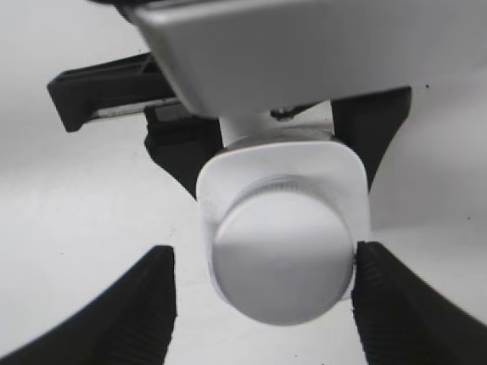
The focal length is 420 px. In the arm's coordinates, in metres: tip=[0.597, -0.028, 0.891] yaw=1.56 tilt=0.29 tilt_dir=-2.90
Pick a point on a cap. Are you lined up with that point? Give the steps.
Cap: pixel (282, 264)
Going straight down, the gripper lands at: (266, 275)
Gap right in the picture ≈ 0.005 m
Gap up in the picture ≈ 0.008 m
Picture right, in the arm's axes = (cos(yaw), sin(yaw)) = (cos(1.56), sin(1.56)) = (0.011, 1.000)
Picture up, in the arm's axes = (-sin(yaw), cos(yaw)) = (-1.000, 0.011)
Move = gap right × picture right + gap up × picture up = 0.005 × (0.011, 1.000) + 0.008 × (-1.000, 0.011) = (-0.008, 0.005) m
New position = tip + move = (0.597, -0.028) + (-0.008, 0.005) = (0.589, -0.023) m
Length of the move = √((-0.008)² + 0.005²) = 0.009 m
Lined up (within 0.02 m)? 0.009 < 0.02, so yes
